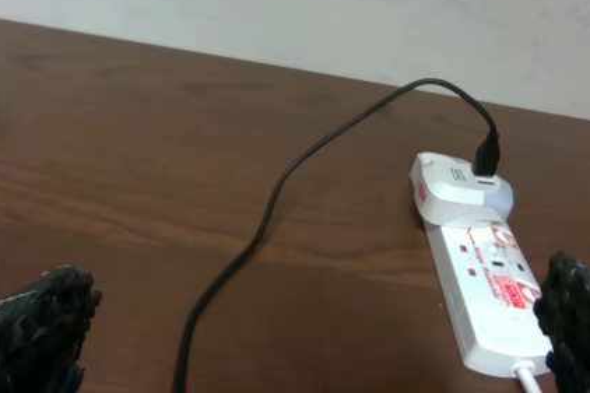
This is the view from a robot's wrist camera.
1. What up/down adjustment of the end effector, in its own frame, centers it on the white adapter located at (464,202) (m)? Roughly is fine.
Move the gripper 0.11 metres down.
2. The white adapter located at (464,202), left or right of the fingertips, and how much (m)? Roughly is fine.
Something like 0.12 metres to the right.
